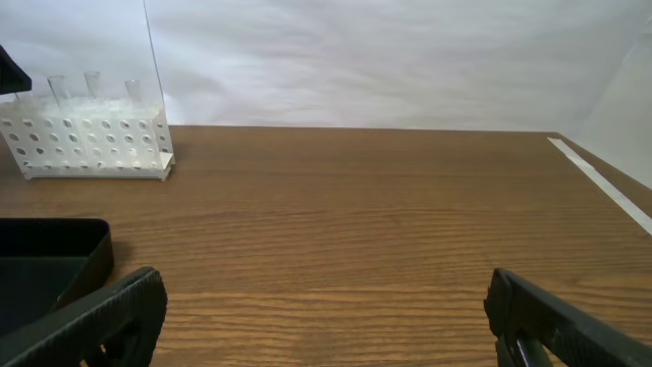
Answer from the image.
### Q: lateral offset of the black tray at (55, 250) from the end effector's fingertips.
a. 10.5 inches right
b. 10.5 inches left
b

### By how much should the gripper move forward to bring its tips level with the black tray?
a. 5.6 inches
b. 3.5 inches
a

